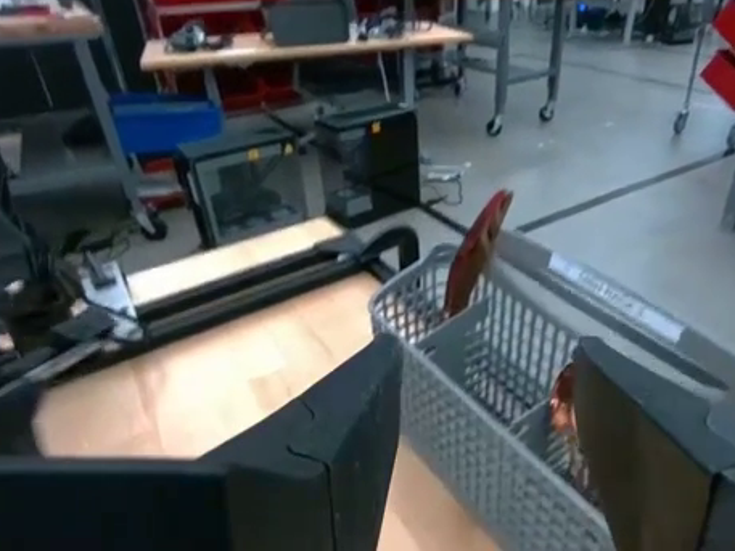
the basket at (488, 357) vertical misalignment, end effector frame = Down by 18.7 centimetres.
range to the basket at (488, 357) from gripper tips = 36.8 centimetres.
